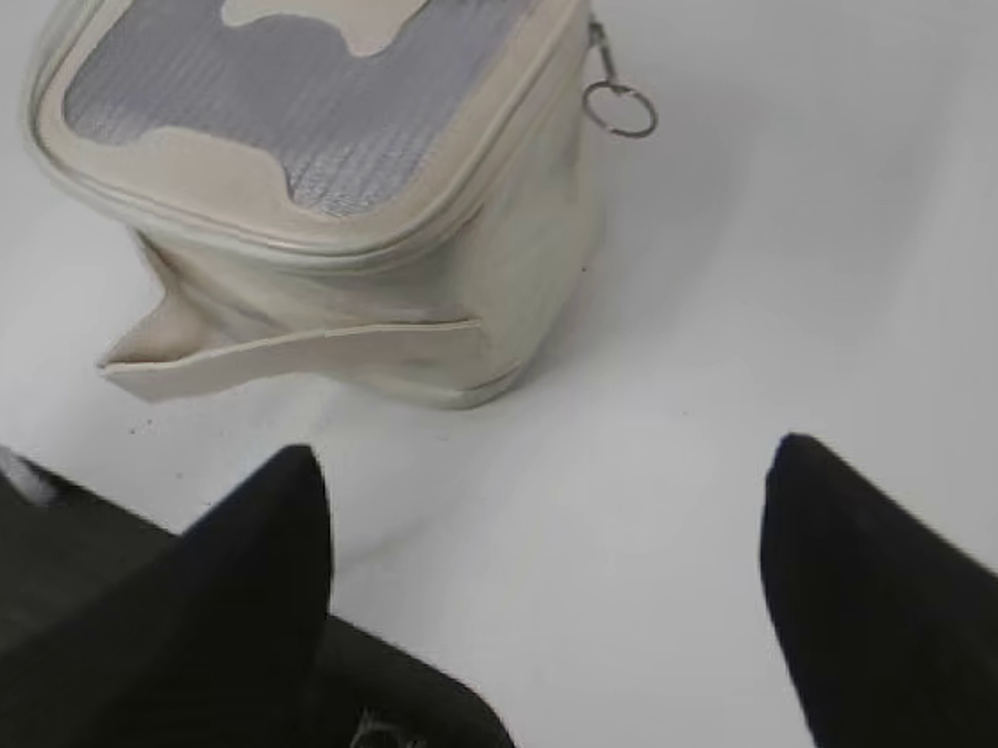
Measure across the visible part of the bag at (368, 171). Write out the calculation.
True size ≈ 18.5 cm
Edges: (49, 171), (593, 171)
Apparent size = 593 − 49 = 544 px
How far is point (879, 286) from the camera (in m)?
0.37
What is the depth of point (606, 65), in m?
0.43
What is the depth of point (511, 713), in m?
0.31
